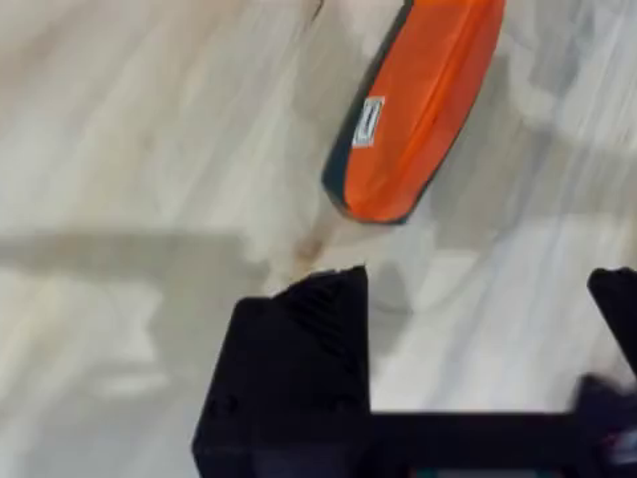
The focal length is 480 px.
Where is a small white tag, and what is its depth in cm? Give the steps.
Pixel: (370, 121)
Edge pixels: (360, 148), (375, 96)
Span in pixels = √((375 - 360)² + (148 - 96)²) = 54 px
Physical span ≈ 4.0 cm
Distance from the camera = focal length · physical span / span in pixels = 480 · 4.0 / 54 = 35.6 cm
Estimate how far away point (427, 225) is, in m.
0.412
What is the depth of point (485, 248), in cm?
43.3
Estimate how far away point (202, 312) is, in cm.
33.7
